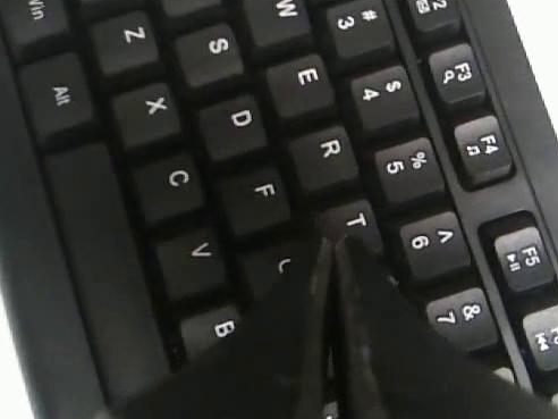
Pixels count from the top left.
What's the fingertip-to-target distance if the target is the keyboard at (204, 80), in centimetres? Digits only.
6

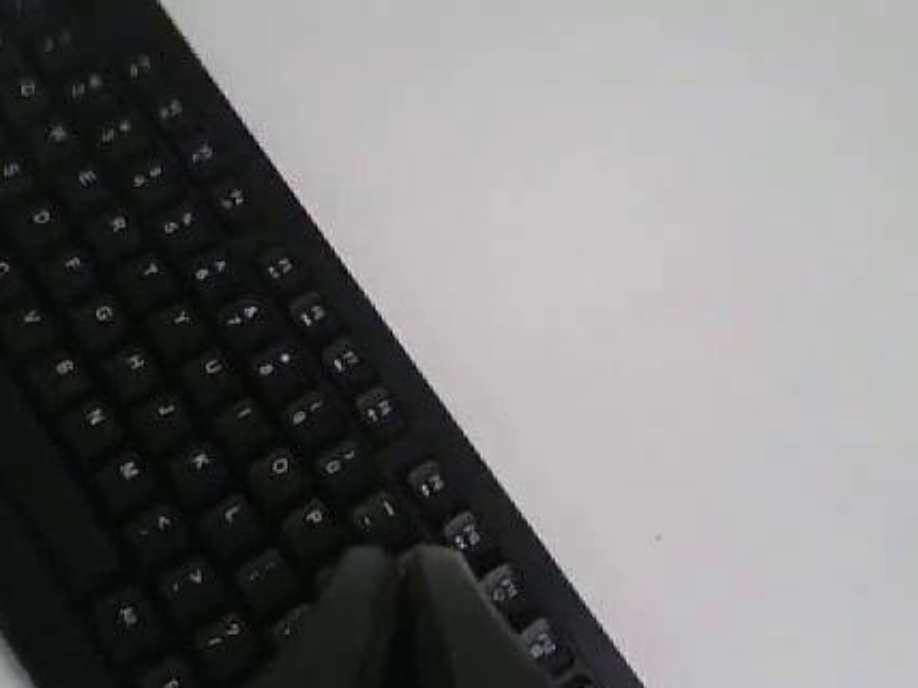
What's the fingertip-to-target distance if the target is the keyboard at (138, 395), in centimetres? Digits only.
22

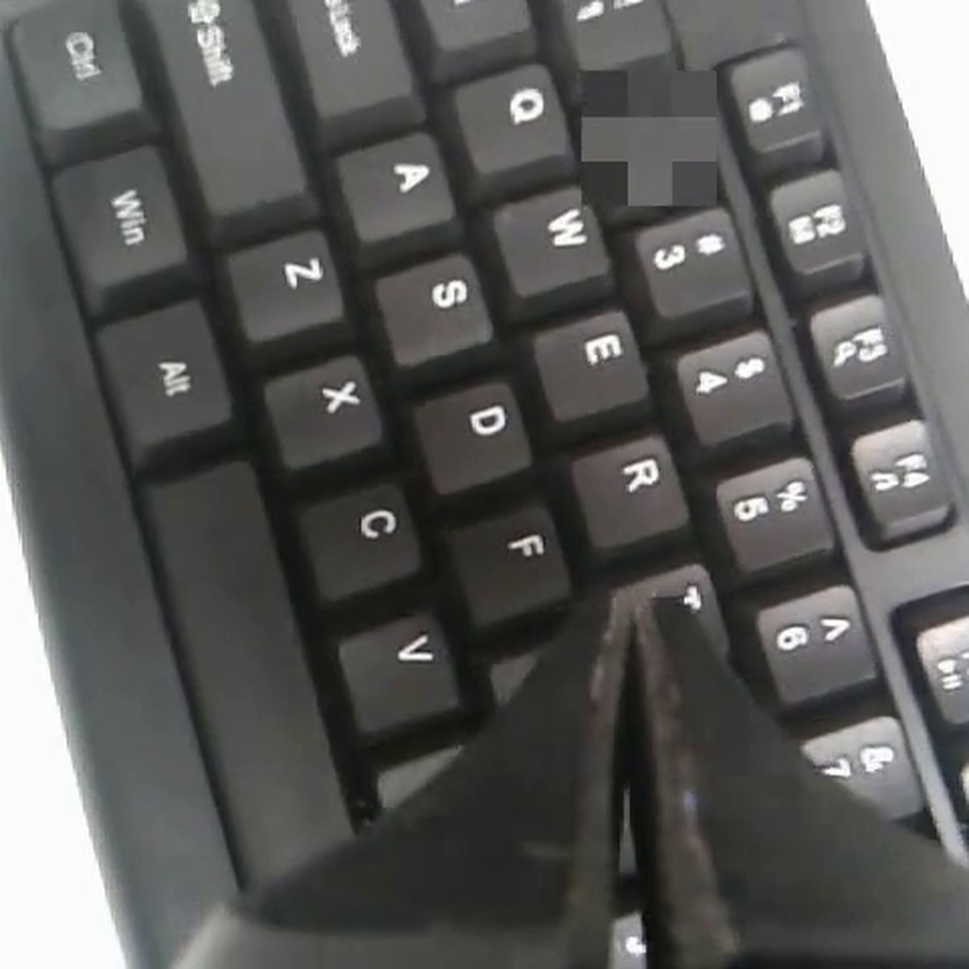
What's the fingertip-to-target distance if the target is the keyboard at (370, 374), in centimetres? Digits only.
6

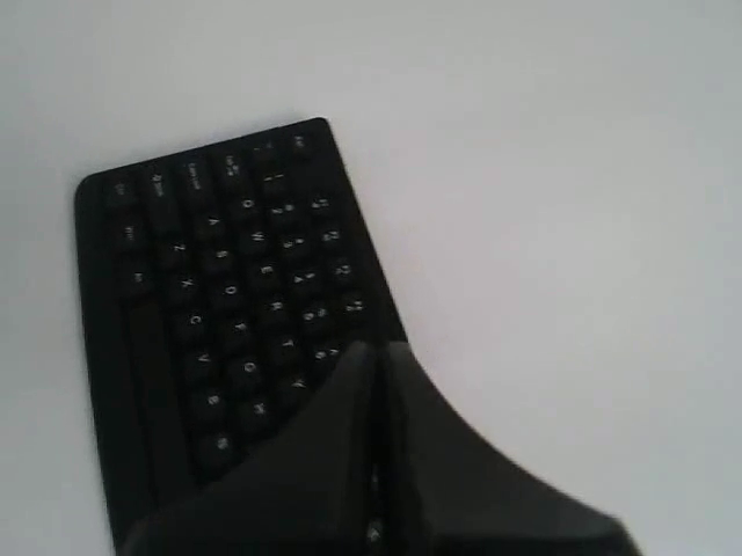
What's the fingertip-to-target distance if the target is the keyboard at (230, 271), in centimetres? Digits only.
17

